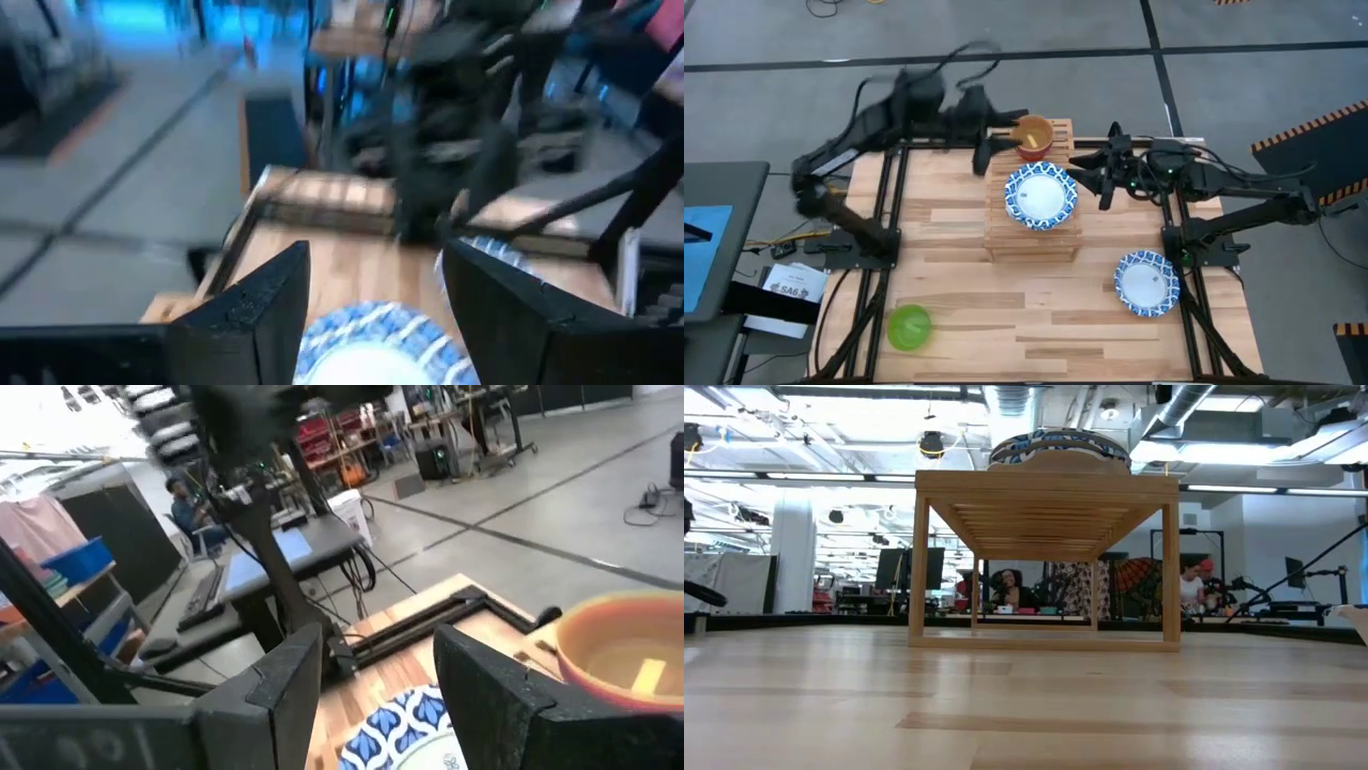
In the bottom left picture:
Prompt: Find the distance between the orange bowl at pixel <625, 654> and the camera. Use centimeters.
Response: about 30.2 cm

Prompt: Q: Based on the wrist camera image, which vertical direction must the end effector shift to point directly at the orange bowl at pixel <625, 654>?
Response: down

Prompt: Does reaching the orange bowl at pixel <625, 654> mean moving the hand left or right?
Response: right

